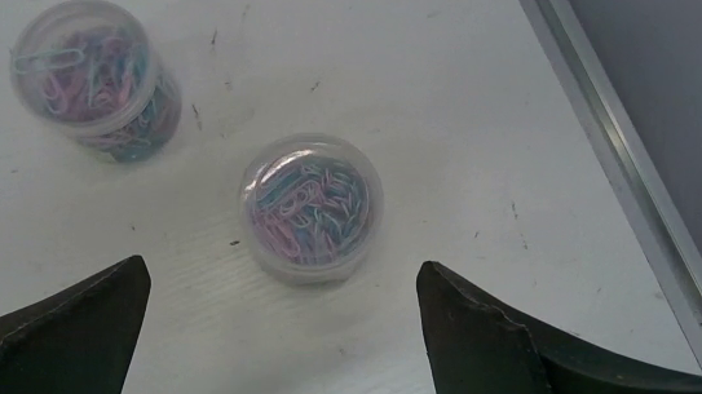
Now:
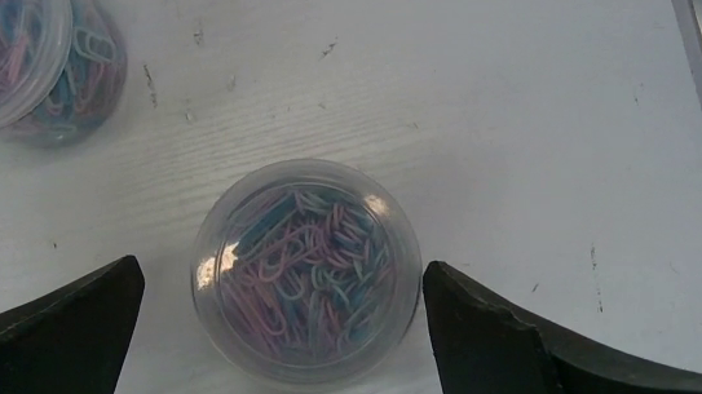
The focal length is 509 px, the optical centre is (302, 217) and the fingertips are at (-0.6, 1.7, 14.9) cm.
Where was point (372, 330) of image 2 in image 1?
[357, 247]
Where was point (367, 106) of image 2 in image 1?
[345, 121]
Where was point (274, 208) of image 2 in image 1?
[287, 176]
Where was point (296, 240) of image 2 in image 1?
[303, 191]
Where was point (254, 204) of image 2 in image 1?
[272, 170]
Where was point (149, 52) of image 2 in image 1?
[196, 96]
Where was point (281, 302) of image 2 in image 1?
[295, 233]
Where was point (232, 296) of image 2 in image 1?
[262, 230]
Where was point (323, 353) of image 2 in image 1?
[324, 262]
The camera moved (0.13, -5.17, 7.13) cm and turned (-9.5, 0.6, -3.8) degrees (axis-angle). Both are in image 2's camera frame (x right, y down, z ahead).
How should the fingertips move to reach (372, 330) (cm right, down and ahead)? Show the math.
In image 1: (357, 247)
Lens distortion: small
Without the rotation = (357, 247) rotated by (9.5, -0.6, 3.8) degrees = (352, 166)
Shift in y = 166 − 330 = -164 px
Pixels from centre = 166 − 217 = -51 px
Depth = (focal length × move down − pixels from centre × move ahead) ÷ shift = (509 × (-5.17) − (-51) × 7.13) ÷ (-164) = (-2631.53 − (-363.63)) ÷ (-164) = -2267.9 ÷ (-164) = 13.8 cm
Right of the camera = (x − centre x) × depth ÷ focal length = (372 − 302) × 13.8 ÷ 509 = 1.9 cm
Down from the camera = (y − centre y) × depth ÷ focal length = (330 − 217) × 13.8 ÷ 509 = 3.1 cm
Offset = (right, down, depth) − fingertips = (1.9, 3.1, 13.8) − (-0.6, 1.7, 14.9) = (2.5, 1.4, -1.1) cm
If I closed now, would that point be between the fingertips? maybe
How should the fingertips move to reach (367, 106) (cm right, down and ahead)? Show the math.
In image 1: (345, 121)
Lens distortion: small
Without the rotation = (345, 121) rotated by (9.5, -0.6, 3.8) degrees = (351, 33)
Shift in y = 33 − 106 = -73 px
Pixels from centre = 33 − 217 = -184 px
Depth = (focal length × move down − pixels from centre × move ahead) ÷ shift = (509 × (-5.17) − (-184) × 7.13) ÷ (-73) = (-2631.53 − (-1311.92)) ÷ (-73) = -1319.61 ÷ (-73) = 18.1 cm
Right of the camera = (x − centre x) × depth ÷ focal length = (367 − 302) × 18.1 ÷ 509 = 2.3 cm
Down from the camera = (y − centre y) × depth ÷ focal length = (106 − 217) × 18.1 ÷ 509 = -3.9 cm
Offset = (right, down, depth) − fingertips = (2.3, -3.9, 18.1) − (-0.6, 1.7, 14.9) = (2.9, -5.6, 3.2) cm
If I closed now, would that point be between the fingertips? no
